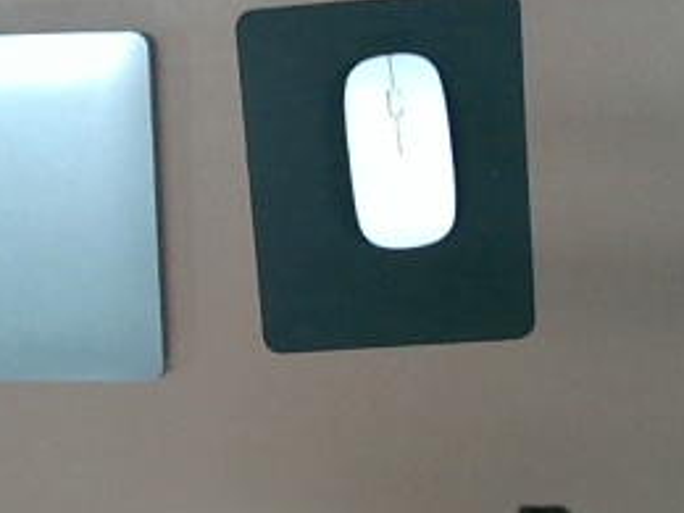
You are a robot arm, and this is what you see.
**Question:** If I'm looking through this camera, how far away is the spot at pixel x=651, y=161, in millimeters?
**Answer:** 607 mm.

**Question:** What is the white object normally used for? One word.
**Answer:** Pointing

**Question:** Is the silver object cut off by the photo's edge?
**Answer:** Yes, the silver object is cut off at the left edge.

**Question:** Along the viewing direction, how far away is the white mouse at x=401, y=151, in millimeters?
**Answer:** 582 mm.

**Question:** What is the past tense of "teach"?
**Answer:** Taught

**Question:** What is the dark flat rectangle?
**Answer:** A mouse pad

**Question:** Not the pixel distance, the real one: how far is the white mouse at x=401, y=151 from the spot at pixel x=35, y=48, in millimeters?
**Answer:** 222 mm.

